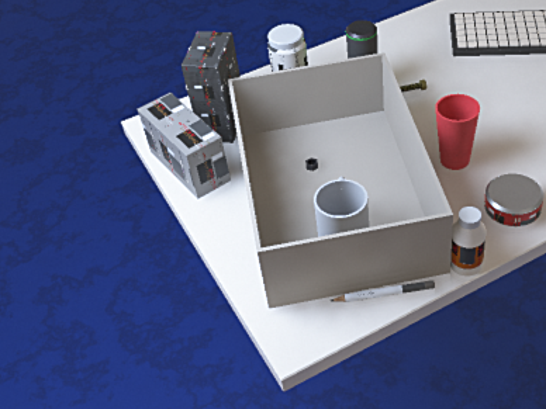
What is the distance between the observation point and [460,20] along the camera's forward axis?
1.522 meters

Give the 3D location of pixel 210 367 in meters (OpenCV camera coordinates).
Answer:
(-0.168, 0.439, 2.176)

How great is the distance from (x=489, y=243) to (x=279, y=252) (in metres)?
0.324

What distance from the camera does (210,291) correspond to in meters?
2.360

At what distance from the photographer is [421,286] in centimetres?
109.6

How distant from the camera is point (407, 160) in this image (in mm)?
1251

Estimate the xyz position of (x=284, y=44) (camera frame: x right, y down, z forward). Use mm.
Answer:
(20, -266, 1327)

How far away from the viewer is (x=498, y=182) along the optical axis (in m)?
1.182

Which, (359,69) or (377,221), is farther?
(359,69)

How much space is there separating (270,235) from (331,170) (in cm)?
16.3

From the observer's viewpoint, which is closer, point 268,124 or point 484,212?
point 484,212

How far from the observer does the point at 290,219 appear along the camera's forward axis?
1225mm

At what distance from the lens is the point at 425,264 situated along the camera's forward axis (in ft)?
3.601

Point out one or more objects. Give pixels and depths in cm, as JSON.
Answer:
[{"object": "cup", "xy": [456, 132], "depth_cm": 119.6}, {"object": "marker", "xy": [386, 291], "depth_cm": 109.7}, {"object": "box", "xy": [213, 80], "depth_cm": 128.1}, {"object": "can", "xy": [514, 200], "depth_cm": 115.3}]

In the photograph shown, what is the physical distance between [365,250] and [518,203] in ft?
0.853

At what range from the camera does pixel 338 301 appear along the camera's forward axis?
1103mm

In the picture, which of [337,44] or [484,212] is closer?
[484,212]

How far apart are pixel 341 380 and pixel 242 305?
1.044 meters
